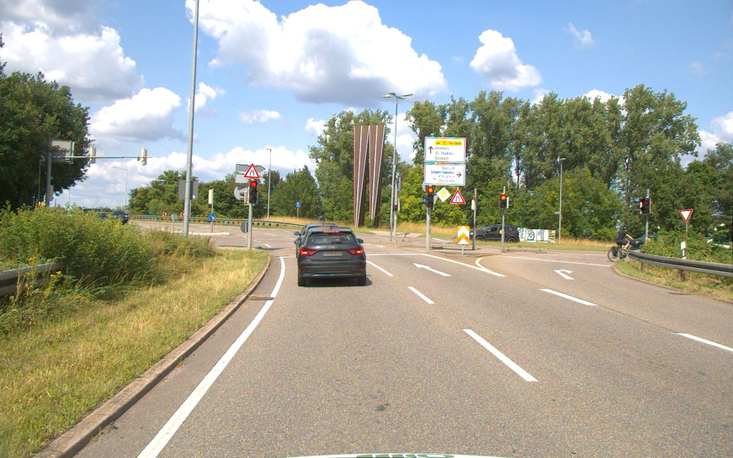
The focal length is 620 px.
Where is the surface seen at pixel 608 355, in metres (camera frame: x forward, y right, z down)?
(7.48, 2.87, 1.50)

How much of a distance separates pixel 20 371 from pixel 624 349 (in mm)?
6772

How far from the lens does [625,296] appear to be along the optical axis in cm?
1423

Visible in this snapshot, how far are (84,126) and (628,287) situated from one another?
59215mm

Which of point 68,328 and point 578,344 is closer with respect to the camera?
point 68,328

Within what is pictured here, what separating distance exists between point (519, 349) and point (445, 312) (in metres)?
3.10

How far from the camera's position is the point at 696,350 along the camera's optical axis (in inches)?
311

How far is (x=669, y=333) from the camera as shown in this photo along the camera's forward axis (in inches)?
361

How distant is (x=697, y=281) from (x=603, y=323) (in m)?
8.78

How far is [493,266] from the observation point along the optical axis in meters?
21.6

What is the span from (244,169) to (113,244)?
21285mm

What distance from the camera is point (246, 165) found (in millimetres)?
31305

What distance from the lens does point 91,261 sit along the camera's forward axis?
9.91 metres

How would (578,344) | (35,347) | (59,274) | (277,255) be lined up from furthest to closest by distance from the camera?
1. (277,255)
2. (59,274)
3. (578,344)
4. (35,347)

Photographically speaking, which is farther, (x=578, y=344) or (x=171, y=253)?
(x=171, y=253)

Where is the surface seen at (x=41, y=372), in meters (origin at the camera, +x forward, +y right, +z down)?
(5.56, -2.99, 1.26)

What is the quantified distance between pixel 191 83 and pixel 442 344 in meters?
14.9

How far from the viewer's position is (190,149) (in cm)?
1999

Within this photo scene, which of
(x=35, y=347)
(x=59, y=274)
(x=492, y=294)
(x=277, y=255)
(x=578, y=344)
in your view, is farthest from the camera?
(x=277, y=255)

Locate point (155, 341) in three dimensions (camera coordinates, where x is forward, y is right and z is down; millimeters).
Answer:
(7224, -2543, 1299)

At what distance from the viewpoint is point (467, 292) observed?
14044 millimetres

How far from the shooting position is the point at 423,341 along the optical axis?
26.8 ft
